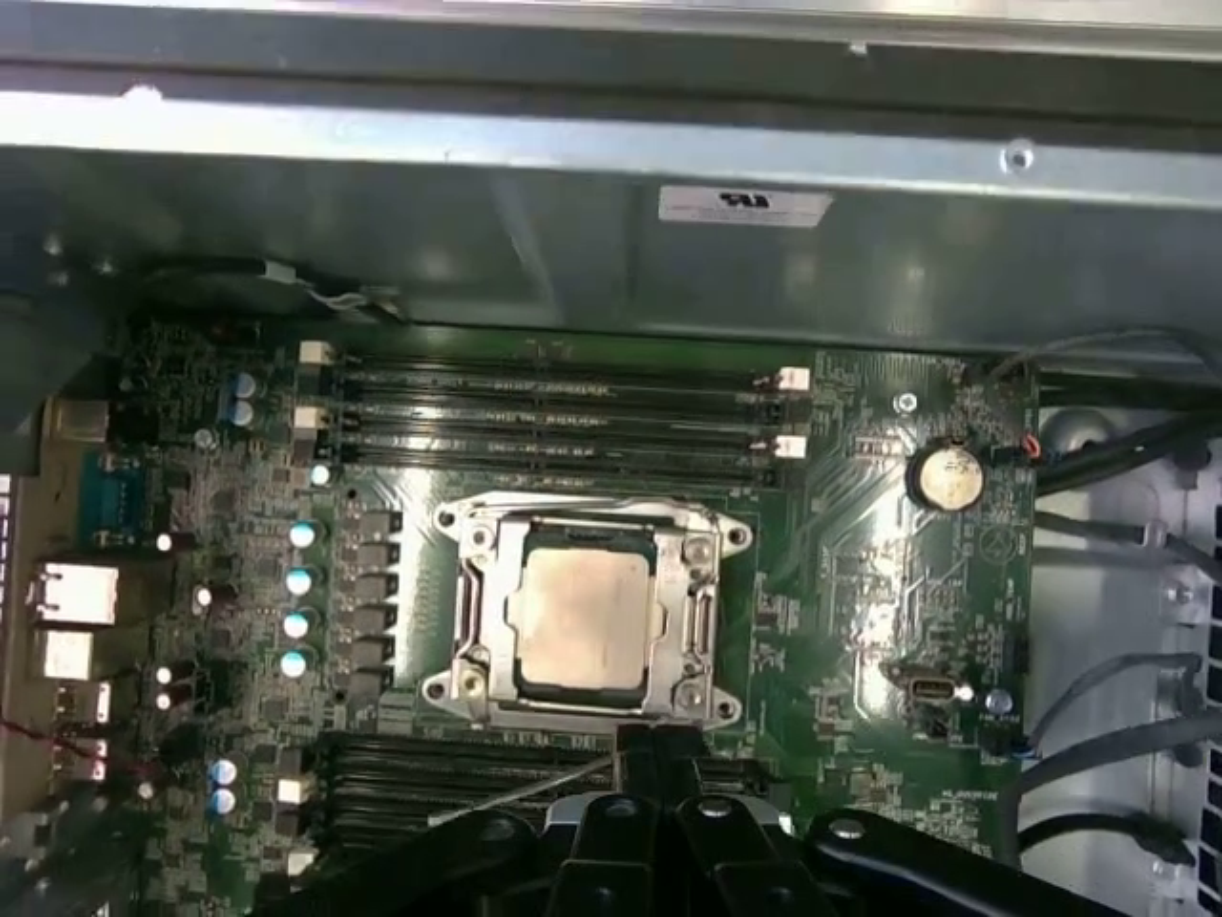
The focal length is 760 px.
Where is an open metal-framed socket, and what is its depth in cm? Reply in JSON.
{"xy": [474, 631], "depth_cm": 24.3}
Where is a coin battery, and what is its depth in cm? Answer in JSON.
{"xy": [944, 474], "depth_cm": 24.1}
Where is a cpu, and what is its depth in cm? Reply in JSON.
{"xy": [583, 619], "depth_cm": 24.0}
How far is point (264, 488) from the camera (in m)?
0.251
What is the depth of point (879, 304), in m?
0.197
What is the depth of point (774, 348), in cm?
24.7
